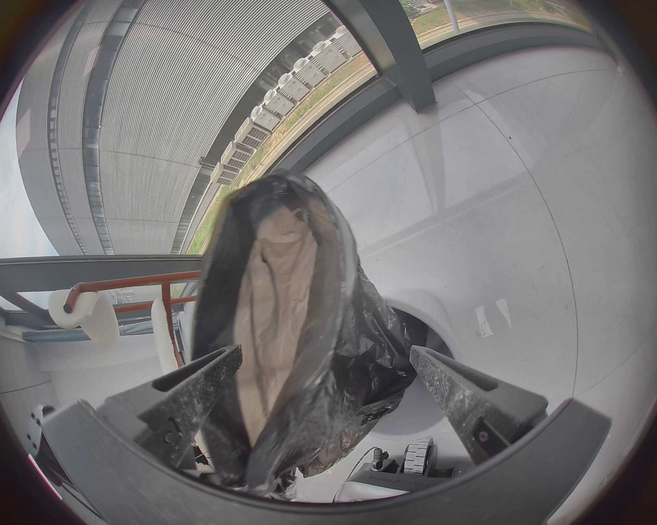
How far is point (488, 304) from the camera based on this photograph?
29.5cm

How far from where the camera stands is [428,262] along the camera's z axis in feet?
1.213

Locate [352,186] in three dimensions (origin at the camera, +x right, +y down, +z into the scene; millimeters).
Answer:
(68, -215, 472)

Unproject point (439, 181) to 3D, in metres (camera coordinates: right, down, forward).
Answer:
(0.252, -0.186, 0.341)

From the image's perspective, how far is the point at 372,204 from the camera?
442mm

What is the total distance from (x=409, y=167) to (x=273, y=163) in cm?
46.5

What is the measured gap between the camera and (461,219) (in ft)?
1.056

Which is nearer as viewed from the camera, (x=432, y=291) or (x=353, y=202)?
(x=432, y=291)

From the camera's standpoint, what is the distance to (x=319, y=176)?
0.537 m

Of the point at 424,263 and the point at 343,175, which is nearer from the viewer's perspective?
the point at 424,263

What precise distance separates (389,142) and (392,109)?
11.0 cm

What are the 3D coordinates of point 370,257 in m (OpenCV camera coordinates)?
(0.108, -0.017, 0.455)

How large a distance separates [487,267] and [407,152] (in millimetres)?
324

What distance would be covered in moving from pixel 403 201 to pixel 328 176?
0.813ft

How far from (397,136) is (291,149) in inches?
13.43

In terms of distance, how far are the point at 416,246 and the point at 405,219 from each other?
7.0 cm

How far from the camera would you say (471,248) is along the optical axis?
12.39 inches

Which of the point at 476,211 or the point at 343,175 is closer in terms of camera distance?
the point at 476,211

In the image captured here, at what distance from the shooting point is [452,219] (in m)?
0.333

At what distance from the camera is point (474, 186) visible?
296mm

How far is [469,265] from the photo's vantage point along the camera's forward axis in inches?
12.51
